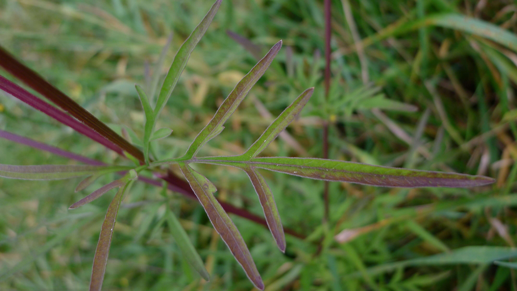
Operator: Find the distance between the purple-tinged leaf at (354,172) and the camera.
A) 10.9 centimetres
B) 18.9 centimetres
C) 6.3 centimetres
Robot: A) 10.9 centimetres
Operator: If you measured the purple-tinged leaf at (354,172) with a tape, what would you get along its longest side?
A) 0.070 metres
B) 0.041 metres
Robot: A) 0.070 metres
